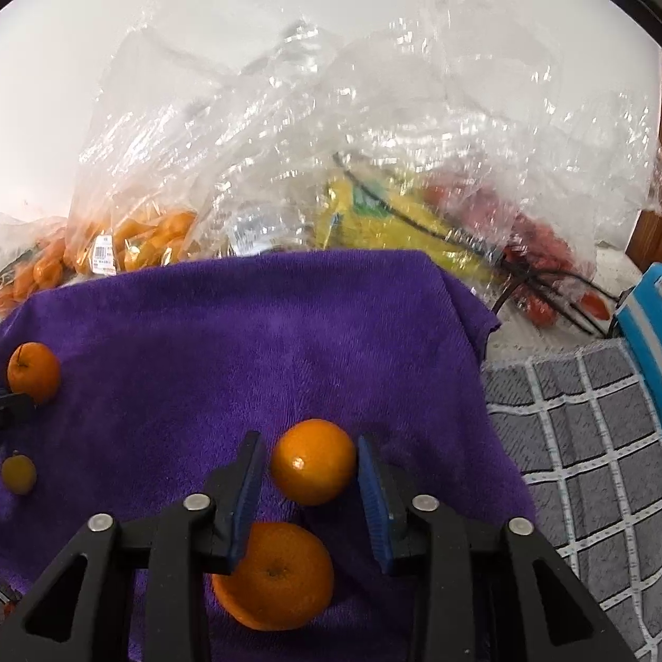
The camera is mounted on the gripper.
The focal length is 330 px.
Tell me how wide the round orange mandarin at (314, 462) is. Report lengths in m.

0.03 m, roughly.

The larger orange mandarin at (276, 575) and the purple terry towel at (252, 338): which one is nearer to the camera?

Going with the larger orange mandarin.

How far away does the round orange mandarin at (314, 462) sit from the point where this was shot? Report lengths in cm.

10 cm or so.

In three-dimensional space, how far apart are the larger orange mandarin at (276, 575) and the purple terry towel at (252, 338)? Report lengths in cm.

Close to 13 cm.

